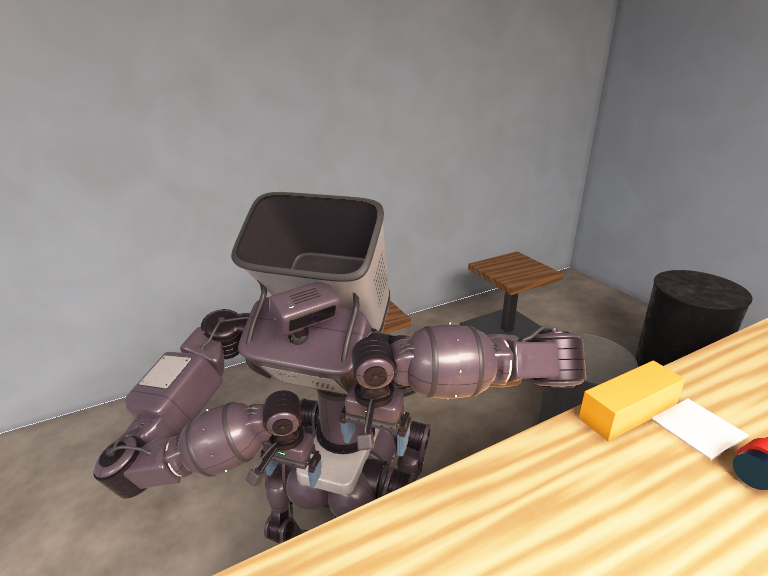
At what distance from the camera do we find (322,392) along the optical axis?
1381 mm

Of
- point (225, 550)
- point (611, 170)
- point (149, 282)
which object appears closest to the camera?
point (225, 550)

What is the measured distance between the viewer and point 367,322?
1.102 metres

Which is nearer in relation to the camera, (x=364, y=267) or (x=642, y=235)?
(x=364, y=267)

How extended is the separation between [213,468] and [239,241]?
20.20 inches

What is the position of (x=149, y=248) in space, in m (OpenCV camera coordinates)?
(-1.203, -0.203, 2.355)

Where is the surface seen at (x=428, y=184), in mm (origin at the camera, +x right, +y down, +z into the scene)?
(290, -674, 2988)

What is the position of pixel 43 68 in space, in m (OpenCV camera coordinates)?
(-1.399, -0.902, 1.886)

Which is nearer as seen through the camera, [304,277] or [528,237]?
[304,277]

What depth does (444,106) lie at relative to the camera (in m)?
2.813

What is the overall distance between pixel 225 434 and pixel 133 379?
207.9 cm

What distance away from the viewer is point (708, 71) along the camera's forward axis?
107.20 inches

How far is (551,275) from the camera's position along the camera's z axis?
2.713 m

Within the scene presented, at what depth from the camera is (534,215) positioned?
11.671 feet

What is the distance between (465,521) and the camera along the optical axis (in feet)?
3.035

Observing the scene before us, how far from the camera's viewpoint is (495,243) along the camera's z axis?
11.431ft

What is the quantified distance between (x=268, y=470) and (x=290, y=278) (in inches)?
16.76

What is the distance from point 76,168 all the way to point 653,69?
3402 millimetres

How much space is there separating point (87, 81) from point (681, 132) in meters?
3.320

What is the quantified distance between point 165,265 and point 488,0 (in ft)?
7.743

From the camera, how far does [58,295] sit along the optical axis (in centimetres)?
224.8

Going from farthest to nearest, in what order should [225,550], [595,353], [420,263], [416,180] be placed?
[420,263] > [416,180] > [595,353] > [225,550]

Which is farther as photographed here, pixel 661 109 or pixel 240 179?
pixel 661 109
